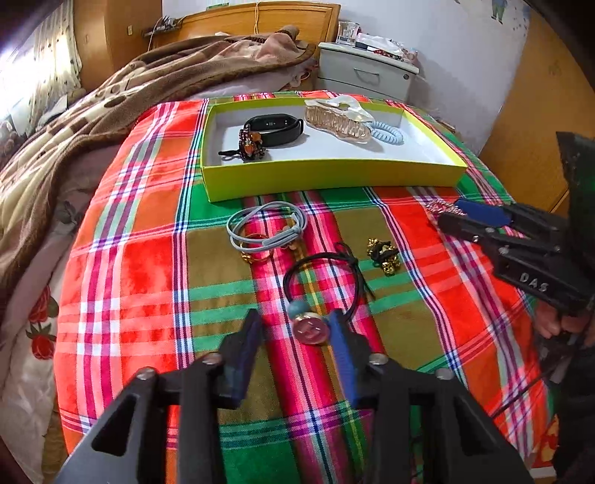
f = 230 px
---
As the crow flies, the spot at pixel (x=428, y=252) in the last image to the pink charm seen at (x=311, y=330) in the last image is 11.7 centimetres.
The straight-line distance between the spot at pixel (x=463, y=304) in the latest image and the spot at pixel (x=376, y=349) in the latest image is 8.5 centimetres.
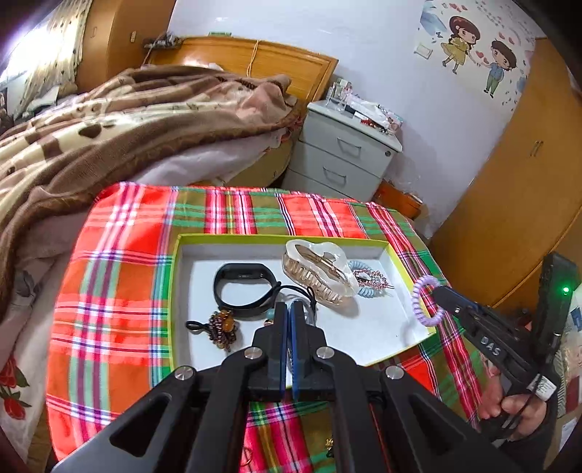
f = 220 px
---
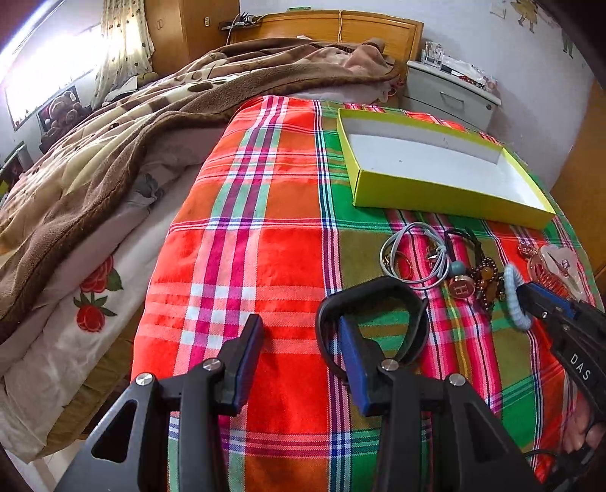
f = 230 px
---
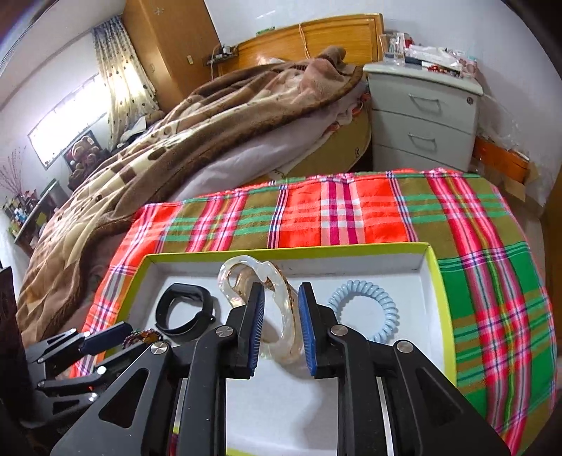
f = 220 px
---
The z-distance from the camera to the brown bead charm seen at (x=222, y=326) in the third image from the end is 16.4 centimetres.
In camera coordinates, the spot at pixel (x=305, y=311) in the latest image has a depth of 9.4 centimetres.
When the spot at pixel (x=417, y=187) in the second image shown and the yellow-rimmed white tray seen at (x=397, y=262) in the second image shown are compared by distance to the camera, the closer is the yellow-rimmed white tray seen at (x=397, y=262) in the second image shown.
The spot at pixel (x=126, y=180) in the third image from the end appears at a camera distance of 32.2 centimetres.
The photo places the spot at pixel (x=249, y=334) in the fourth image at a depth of 7.9 centimetres.
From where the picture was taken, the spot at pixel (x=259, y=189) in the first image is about 17.3 centimetres away.
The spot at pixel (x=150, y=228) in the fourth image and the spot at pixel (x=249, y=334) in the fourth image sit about 28.3 centimetres from each other.
